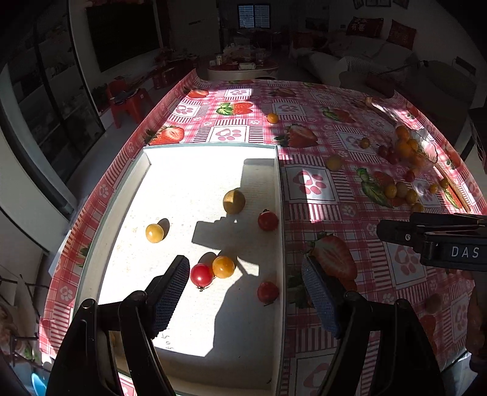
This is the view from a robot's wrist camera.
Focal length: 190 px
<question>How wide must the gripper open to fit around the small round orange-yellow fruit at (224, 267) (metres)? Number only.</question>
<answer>0.021</answer>
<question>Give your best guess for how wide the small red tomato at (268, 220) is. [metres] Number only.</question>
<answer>0.021</answer>
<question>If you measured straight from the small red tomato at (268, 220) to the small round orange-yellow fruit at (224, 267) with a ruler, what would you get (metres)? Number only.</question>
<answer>0.067</answer>
